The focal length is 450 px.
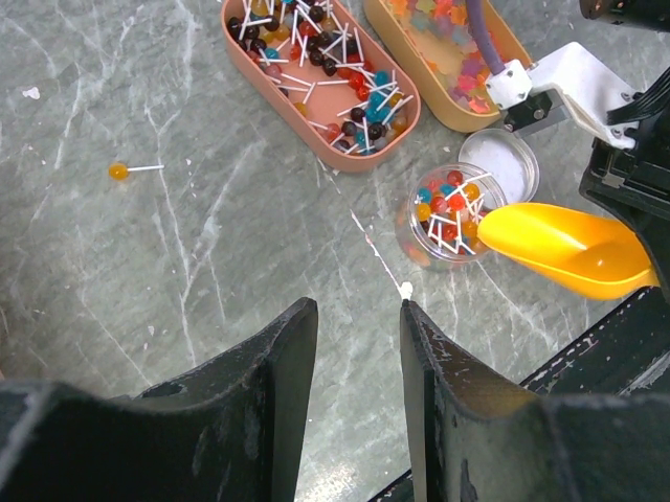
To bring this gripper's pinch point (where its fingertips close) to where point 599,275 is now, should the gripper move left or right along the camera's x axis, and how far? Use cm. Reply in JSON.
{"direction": "right", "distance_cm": 16.9}

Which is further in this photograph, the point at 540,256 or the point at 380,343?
the point at 380,343

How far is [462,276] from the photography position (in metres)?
0.412

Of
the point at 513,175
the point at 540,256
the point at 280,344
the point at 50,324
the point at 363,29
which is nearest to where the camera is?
the point at 280,344

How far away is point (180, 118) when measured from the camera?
40.9cm

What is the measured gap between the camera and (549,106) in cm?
23.4

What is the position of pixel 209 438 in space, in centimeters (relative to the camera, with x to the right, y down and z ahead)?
(-1.6, 2.4, 5.8)

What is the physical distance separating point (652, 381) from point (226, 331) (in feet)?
1.322

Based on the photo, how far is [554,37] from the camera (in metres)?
0.481

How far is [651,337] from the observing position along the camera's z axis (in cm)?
42.2

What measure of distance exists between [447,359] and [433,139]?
37.8 cm

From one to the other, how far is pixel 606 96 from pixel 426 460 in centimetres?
23.1

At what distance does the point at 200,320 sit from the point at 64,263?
4.49 inches

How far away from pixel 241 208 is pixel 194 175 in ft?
0.161

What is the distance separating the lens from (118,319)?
37.0cm

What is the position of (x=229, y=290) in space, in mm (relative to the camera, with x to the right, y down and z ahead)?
(-86, 33, 385)

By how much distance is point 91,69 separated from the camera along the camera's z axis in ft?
1.337

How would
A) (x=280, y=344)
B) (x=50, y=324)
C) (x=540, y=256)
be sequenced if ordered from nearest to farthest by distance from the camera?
(x=280, y=344) → (x=540, y=256) → (x=50, y=324)

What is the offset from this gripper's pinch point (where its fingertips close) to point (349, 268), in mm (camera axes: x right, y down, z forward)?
(6, -3, 252)

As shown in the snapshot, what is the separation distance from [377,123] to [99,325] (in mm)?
286

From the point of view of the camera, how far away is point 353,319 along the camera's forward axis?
0.393m

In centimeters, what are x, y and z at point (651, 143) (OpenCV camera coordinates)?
(15.9, -5.4, 21.2)

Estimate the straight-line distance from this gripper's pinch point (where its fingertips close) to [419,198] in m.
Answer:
0.229

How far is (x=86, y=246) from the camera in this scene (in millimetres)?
378

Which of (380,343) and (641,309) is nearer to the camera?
(380,343)

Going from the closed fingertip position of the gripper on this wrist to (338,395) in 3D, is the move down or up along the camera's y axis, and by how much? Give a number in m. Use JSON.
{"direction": "down", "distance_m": 0.103}

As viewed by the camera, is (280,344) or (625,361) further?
(625,361)
